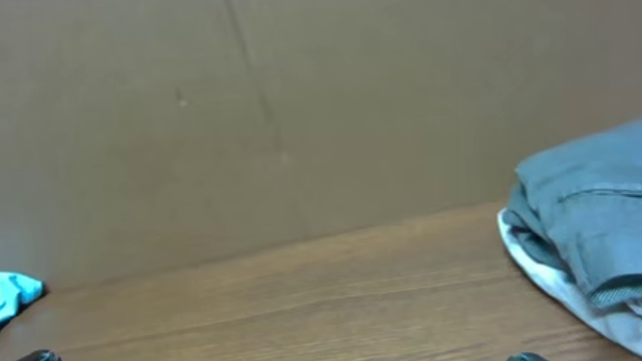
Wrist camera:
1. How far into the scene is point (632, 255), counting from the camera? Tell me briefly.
32.6 cm or so.
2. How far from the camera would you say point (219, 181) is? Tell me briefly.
Approximately 63.2 cm.
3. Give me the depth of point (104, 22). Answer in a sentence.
It's about 54.3 cm away.
